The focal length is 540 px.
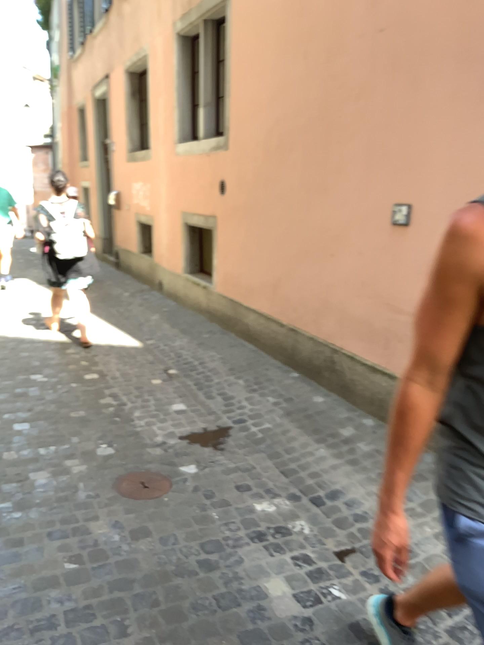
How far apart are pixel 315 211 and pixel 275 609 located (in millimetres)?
2803

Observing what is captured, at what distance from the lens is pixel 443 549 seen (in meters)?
2.26

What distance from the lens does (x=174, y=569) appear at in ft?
7.06

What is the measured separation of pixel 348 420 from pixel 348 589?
1506 millimetres

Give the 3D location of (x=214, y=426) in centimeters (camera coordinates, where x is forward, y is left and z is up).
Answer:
(359, 19, -70)

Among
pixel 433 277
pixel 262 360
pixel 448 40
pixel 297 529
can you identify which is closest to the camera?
pixel 433 277

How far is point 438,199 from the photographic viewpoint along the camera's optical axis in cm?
294

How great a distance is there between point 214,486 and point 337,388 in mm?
1436

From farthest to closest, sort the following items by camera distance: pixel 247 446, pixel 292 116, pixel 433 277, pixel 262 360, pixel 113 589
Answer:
pixel 262 360 → pixel 292 116 → pixel 247 446 → pixel 113 589 → pixel 433 277

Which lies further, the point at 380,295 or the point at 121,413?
the point at 121,413

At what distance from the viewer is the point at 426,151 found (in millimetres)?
2965

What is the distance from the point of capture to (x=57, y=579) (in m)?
2.05

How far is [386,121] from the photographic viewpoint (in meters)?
3.24

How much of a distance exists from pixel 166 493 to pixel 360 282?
1.83 meters

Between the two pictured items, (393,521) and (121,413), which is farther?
(121,413)

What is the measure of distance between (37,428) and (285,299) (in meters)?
2.19

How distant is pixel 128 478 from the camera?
284cm

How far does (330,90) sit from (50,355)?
3251 millimetres

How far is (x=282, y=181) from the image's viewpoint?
4441 millimetres

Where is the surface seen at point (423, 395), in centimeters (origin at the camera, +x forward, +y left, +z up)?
(113, -37, -16)

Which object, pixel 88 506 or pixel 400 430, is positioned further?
pixel 88 506

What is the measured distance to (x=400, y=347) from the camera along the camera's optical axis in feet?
10.8

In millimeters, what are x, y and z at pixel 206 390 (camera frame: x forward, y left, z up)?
(4160, 278, -536)
